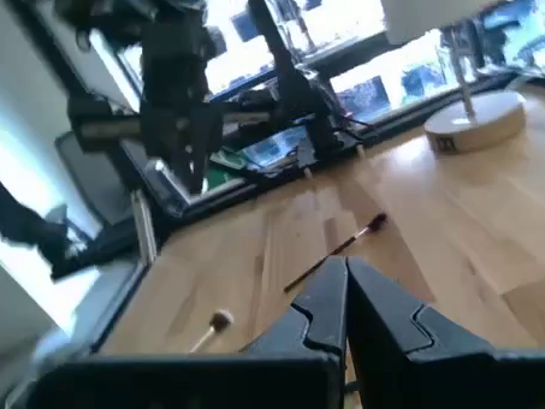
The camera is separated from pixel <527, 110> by 55 cm.
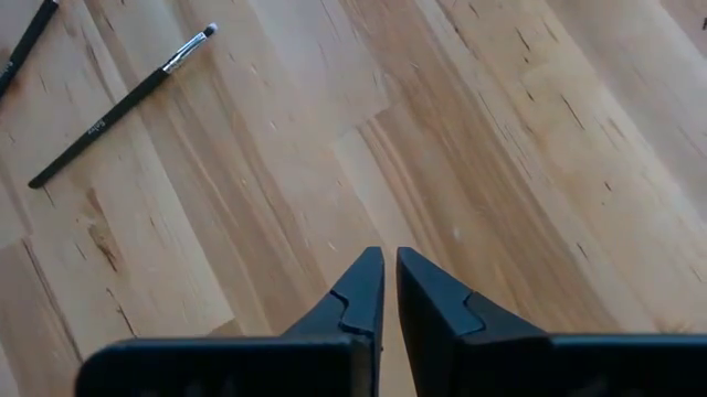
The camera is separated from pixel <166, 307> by 19 cm.
